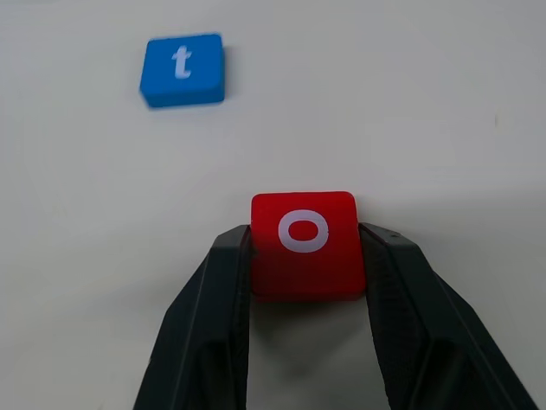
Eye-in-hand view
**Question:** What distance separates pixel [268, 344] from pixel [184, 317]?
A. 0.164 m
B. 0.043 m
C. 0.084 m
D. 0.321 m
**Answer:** B. 0.043 m

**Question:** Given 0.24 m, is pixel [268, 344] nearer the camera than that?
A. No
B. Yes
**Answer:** B. Yes

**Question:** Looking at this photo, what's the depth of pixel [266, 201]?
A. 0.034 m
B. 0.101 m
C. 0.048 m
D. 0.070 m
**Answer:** B. 0.101 m

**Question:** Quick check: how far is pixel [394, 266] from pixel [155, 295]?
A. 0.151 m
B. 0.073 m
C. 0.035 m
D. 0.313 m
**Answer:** B. 0.073 m

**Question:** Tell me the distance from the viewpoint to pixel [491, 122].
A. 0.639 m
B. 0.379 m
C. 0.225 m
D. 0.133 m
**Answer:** D. 0.133 m

